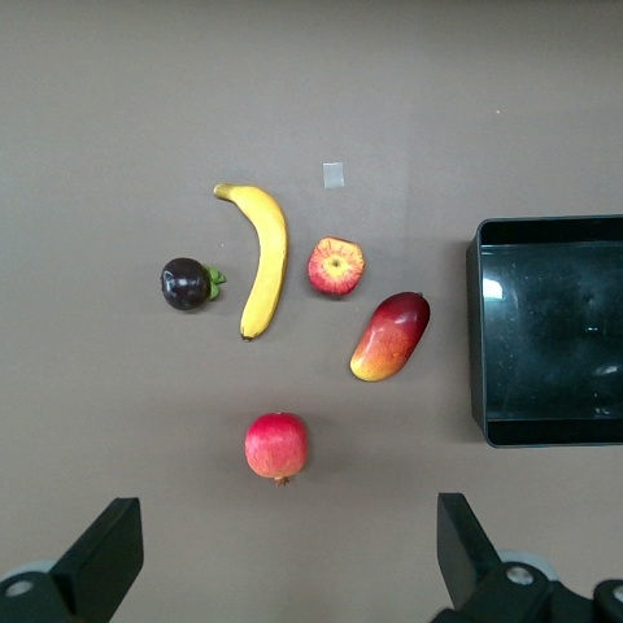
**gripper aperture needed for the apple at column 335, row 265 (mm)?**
I'd say 63 millimeters.

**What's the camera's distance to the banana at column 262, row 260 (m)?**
That's 0.59 meters.

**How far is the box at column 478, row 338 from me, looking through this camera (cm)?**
About 56 centimeters.

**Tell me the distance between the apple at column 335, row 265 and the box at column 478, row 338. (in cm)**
It's about 18 centimeters.

